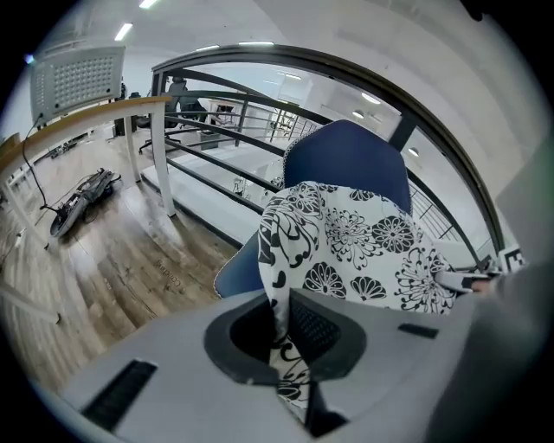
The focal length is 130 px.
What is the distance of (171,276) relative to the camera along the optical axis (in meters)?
0.755

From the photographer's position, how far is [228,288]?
0.529m

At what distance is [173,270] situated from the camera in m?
0.789

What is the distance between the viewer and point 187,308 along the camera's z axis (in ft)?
2.194

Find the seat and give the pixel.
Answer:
(235, 270)

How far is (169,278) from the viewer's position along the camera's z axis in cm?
73.6

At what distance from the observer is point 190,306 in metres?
0.689
